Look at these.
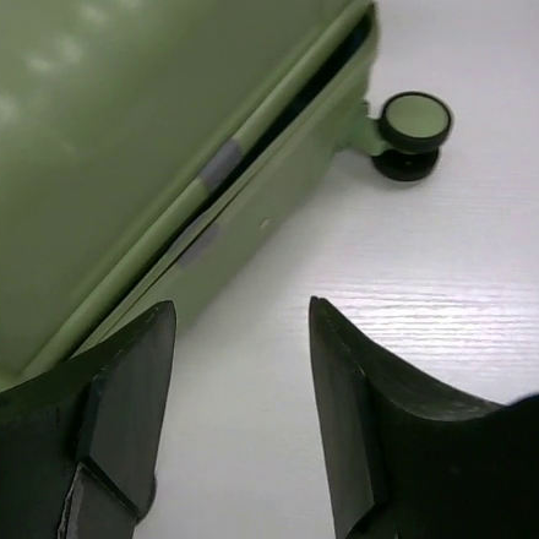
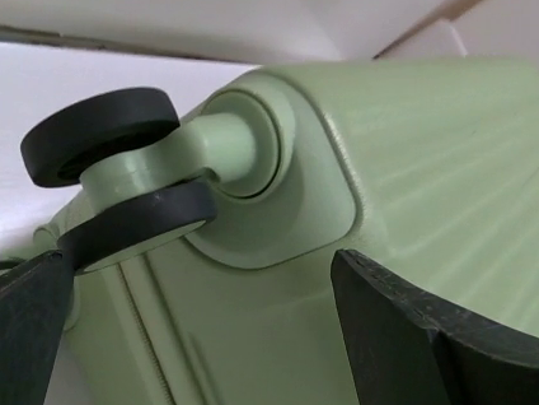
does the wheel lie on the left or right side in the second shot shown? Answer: left
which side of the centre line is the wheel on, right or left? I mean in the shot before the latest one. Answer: right
